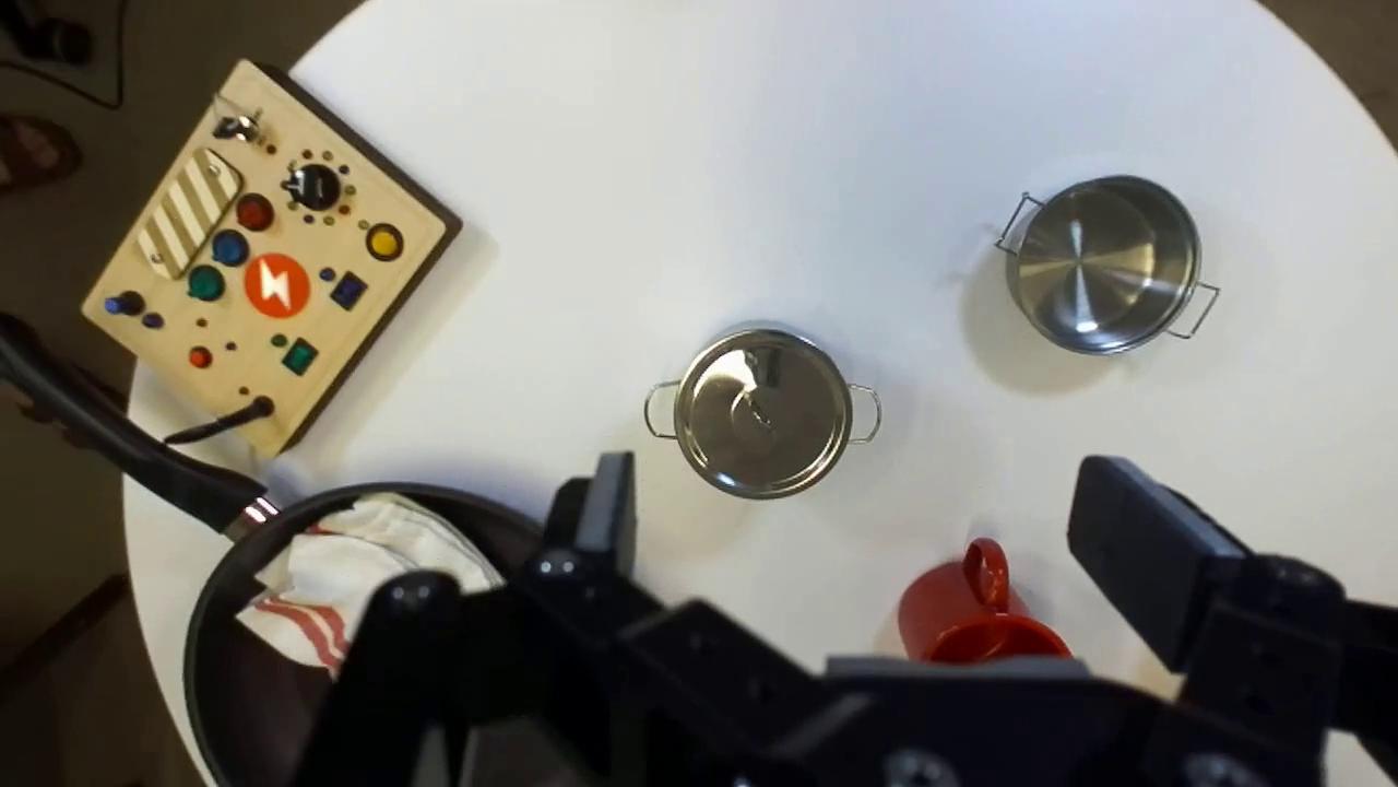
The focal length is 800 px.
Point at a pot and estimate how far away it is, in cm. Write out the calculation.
Location: (1104, 260)
Edges: (1090, 181), (1124, 351)
Span in the image = sqrt((1124 - 1090)^2 + (351 - 181)^2) = 173 px
Real span: about 9.9 cm
Depth = focal length * real span / span in the image = 800 * 9.9 / 173 = 45.8 cm
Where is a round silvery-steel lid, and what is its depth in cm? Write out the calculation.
Location: (765, 391)
Edges: (701, 476), (824, 353)
Span in the image = sqrt((824 - 701)^2 + (476 - 353)^2) = 174 px
Real span: about 9.8 cm
Depth = focal length * real span / span in the image = 800 * 9.8 / 174 = 45.1 cm
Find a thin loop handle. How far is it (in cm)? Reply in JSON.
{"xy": [1210, 288], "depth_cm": 47.6}
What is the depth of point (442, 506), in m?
0.538
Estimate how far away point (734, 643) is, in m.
0.092
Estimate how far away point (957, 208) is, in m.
0.480
